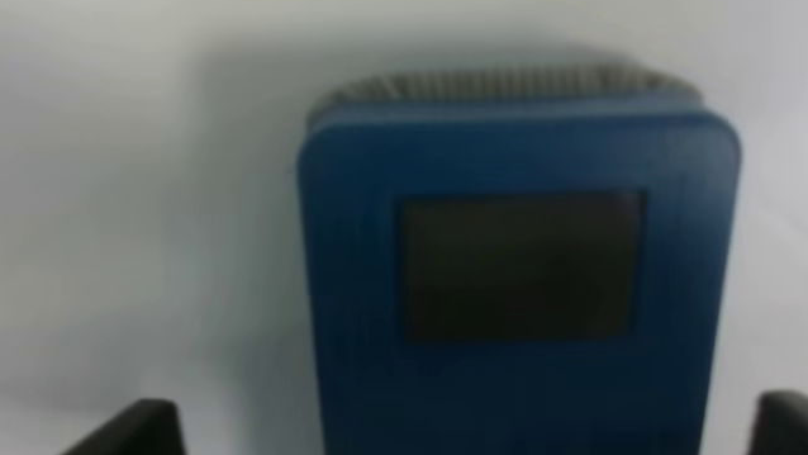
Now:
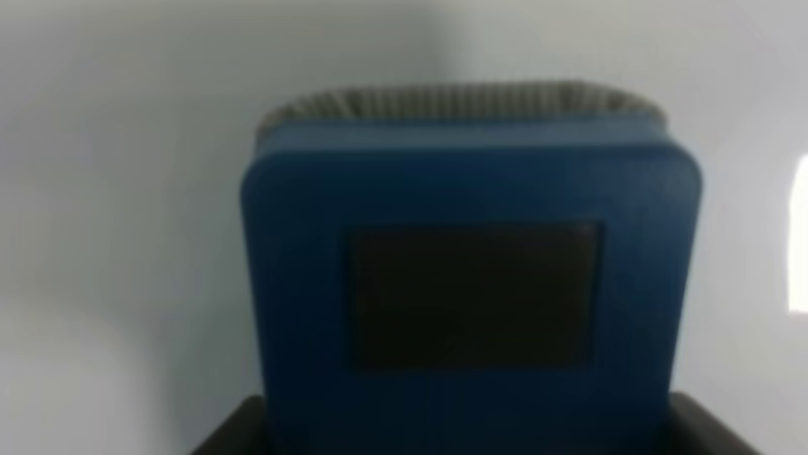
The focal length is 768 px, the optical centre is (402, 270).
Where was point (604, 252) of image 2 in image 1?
moved
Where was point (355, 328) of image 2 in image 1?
moved
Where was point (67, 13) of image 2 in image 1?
out of view
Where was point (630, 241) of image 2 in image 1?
moved
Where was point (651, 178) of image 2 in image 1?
moved
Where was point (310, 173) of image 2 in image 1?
moved
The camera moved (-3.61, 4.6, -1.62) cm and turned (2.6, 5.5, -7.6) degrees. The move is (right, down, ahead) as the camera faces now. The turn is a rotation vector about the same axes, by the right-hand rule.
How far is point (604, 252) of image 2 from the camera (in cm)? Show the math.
Same point in image 1: it moved, so can't triangulate
Depth ≈ 9.1 cm
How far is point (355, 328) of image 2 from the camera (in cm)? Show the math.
Same point in image 1: it moved, so can't triangulate
Depth ≈ 9.5 cm
